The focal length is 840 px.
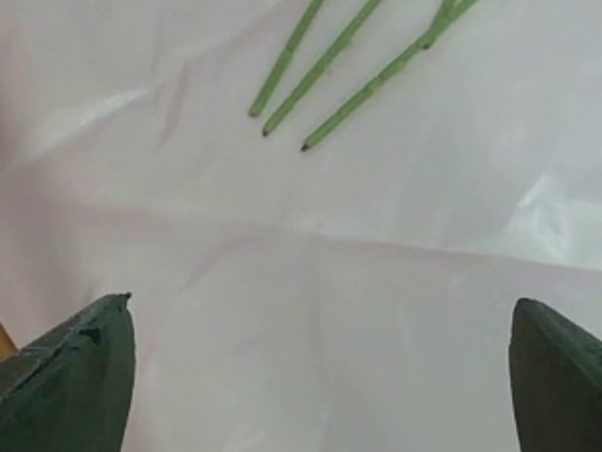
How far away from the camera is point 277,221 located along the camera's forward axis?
15.62 inches

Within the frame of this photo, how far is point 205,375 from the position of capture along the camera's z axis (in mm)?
376

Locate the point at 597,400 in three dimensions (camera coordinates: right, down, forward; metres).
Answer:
(0.036, 0.021, 0.100)

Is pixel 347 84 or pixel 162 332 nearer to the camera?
pixel 162 332

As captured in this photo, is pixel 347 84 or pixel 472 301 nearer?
pixel 472 301

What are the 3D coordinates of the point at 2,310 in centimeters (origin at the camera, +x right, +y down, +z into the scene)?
(-13.6, 3.9, 39.0)

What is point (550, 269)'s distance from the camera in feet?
1.251

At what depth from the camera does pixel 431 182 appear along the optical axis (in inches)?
15.68

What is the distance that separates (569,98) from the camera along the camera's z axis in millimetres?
406

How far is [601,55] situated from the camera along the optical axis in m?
0.412

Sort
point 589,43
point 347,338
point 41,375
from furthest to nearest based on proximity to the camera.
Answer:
point 589,43 > point 347,338 > point 41,375

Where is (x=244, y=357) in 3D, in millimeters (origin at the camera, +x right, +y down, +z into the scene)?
(-25, 58, 378)

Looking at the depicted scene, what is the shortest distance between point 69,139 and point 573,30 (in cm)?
25.7

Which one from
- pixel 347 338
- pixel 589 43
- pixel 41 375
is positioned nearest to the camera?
pixel 41 375

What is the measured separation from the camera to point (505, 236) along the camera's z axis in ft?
1.272

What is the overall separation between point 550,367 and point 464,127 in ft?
0.968

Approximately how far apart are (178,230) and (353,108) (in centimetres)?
10.3

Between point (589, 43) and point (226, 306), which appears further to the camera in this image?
point (589, 43)

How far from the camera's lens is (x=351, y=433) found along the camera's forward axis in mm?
364

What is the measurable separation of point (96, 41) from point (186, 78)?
0.051 metres

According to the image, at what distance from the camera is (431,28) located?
421 millimetres

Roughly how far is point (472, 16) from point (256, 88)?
0.116m
